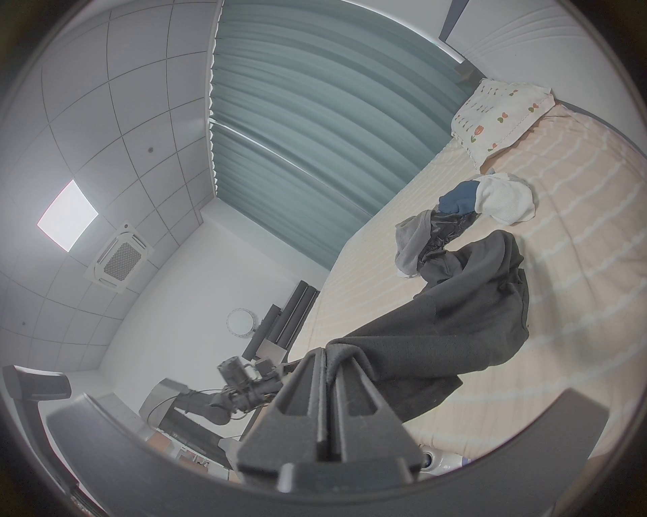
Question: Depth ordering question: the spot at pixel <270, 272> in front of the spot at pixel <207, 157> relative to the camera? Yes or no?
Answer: no

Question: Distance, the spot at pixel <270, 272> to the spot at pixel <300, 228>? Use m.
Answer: 1.13 m

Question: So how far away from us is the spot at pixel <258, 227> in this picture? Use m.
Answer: 3.21 m

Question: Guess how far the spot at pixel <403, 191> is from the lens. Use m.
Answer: 1.24 m

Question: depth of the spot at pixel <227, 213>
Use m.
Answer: 3.08 m

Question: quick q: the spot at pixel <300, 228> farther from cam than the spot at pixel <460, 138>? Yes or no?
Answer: yes

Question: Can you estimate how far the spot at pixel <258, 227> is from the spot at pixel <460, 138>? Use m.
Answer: 3.21 m

